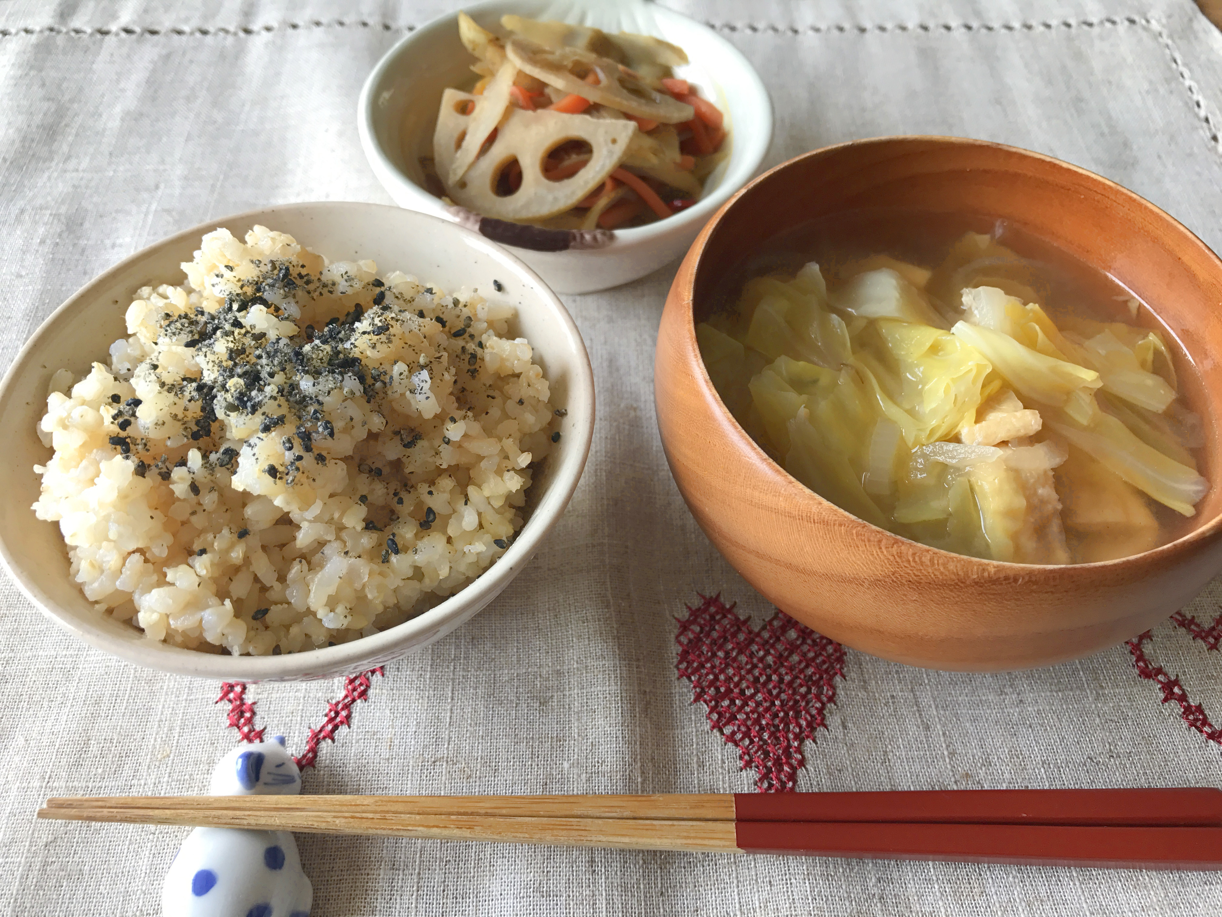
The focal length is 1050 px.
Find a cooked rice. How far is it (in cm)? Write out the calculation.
Location: (291, 450)
Endpoints: (34, 509), (548, 391)
Size in pixels = sqrt((548 - 34)**2 + (509 - 391)**2) = 527 px
Actual size ~ 10.3 cm
Depth = focal length * actual size / size in pixels = 1050 * 10.3 / 527 = 20.5 cm
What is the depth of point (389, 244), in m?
0.249
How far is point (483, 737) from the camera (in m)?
0.215
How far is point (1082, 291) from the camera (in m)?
0.236
